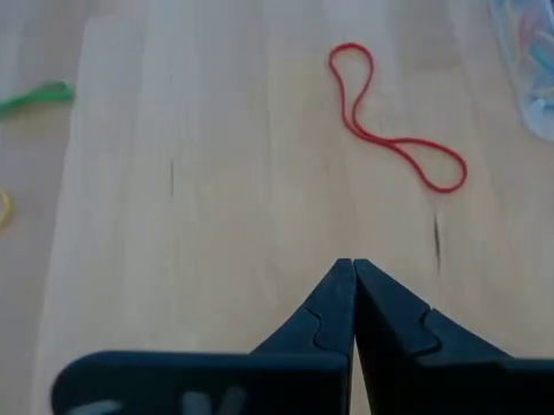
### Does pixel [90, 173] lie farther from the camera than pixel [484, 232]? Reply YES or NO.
YES.

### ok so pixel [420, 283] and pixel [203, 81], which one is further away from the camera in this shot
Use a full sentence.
For pixel [420, 283] versus pixel [203, 81], the deeper object is pixel [203, 81].

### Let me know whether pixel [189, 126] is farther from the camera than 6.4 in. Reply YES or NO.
YES.

